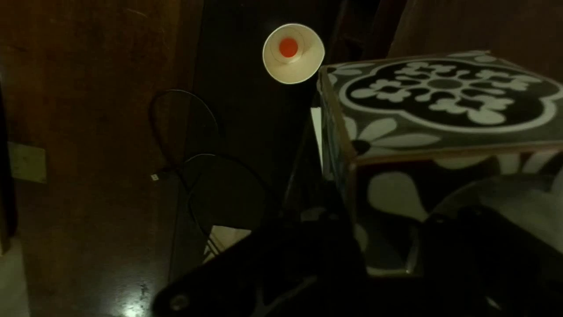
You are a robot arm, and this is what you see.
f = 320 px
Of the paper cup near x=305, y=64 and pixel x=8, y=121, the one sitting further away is pixel x=8, y=121.
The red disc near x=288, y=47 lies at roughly 0.550 meters from the camera.
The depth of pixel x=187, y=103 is 0.606 meters.
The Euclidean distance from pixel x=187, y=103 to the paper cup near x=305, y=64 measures 0.240 meters.
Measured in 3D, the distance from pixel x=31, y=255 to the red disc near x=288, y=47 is 0.729 meters.
